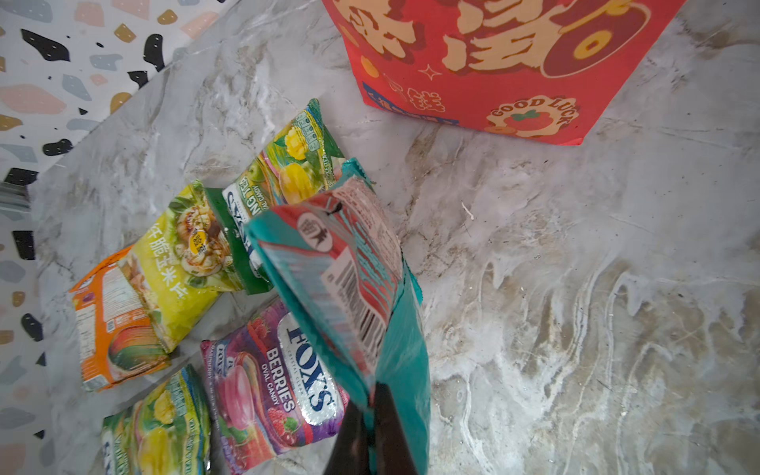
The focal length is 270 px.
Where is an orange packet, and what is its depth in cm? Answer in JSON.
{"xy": [111, 317], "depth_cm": 31.5}
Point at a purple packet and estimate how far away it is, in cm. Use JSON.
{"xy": [271, 382], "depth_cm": 24.3}
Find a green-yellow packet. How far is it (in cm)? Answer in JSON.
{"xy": [156, 428], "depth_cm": 28.2}
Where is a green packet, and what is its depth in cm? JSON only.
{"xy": [288, 164], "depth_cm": 27.8}
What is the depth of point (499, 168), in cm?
23.9
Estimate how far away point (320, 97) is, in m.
0.31
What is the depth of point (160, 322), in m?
0.29
